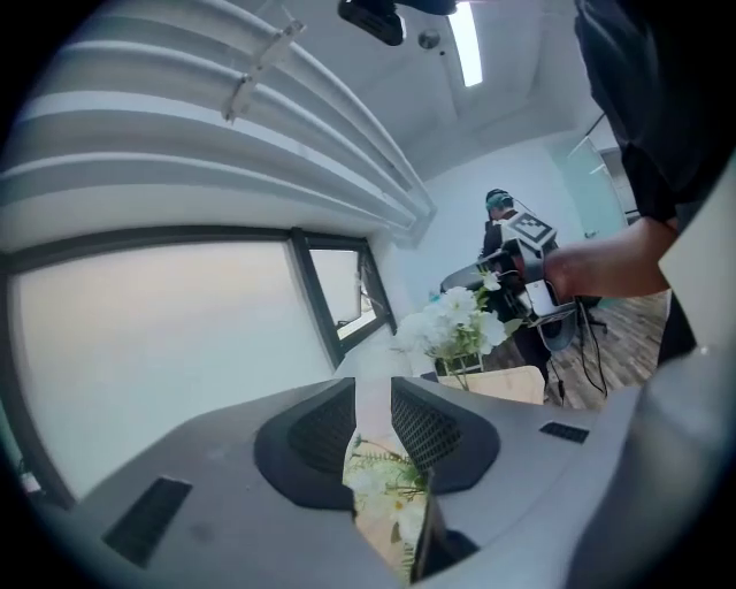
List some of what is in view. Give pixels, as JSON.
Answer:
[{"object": "clear glass vase", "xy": [464, 366]}]

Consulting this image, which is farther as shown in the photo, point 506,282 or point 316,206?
point 316,206

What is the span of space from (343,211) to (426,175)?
1.778 m

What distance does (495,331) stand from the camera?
18.8 centimetres

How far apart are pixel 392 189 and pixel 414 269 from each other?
3.283 ft

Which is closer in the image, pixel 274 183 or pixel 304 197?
pixel 274 183

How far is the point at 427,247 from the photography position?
224.4 cm

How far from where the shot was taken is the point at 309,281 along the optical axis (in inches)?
41.52

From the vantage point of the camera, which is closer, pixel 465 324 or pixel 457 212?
pixel 465 324

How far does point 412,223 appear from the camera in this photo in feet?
7.512

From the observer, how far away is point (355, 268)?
178.0 cm

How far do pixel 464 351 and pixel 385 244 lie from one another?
1577mm

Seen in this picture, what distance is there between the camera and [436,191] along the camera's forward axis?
2.088 meters

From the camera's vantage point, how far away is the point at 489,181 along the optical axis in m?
1.741

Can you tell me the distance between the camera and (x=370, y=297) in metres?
1.814

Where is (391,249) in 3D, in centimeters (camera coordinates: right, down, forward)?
(21.3, -44.0, 165.1)

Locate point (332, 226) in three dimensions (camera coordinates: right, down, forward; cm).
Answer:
(-27.3, -50.8, 122.9)

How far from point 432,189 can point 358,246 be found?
1.466m
